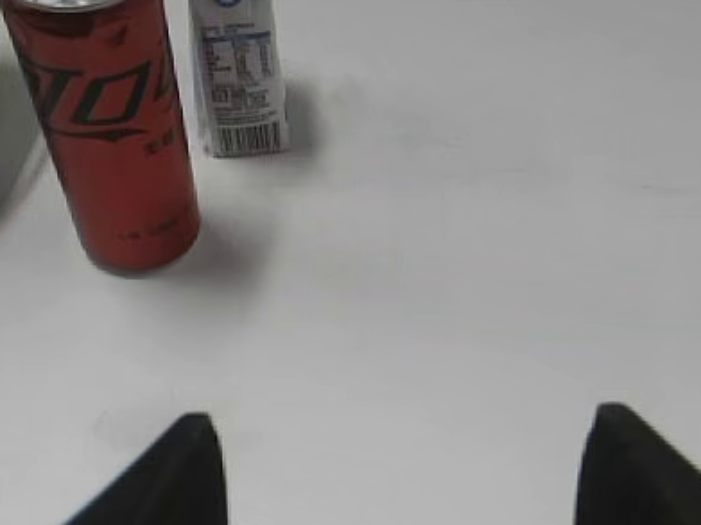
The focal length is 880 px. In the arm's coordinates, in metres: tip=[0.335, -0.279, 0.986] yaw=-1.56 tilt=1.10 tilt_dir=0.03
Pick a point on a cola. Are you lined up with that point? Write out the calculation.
Cola: at (104, 97)
Going straight down, the gripper lands: below the image
Error right in the image ≈ -0.110 m
Error up in the image ≈ 0.204 m
Image right, in the arm's axes = (cos(yaw), sin(yaw)) = (cos(-1.56), sin(-1.56)) = (0.011, -1.000)
Image up, in the arm's axes = (-sin(yaw), cos(yaw)) = (1.000, 0.011)
Move = error right · image right + error up · image up = -0.110 · (0.011, -1.000) + 0.204 · (1.000, 0.011) = (0.203, 0.112) m
Goal = tip + move = (0.335, -0.279) + (0.203, 0.112) = (0.538, -0.167) m
Length of the move = √(0.203² + 0.112²) = 0.232 m
Lined up (within 0.02 m)? 0.232 ≥ 0.02, so no
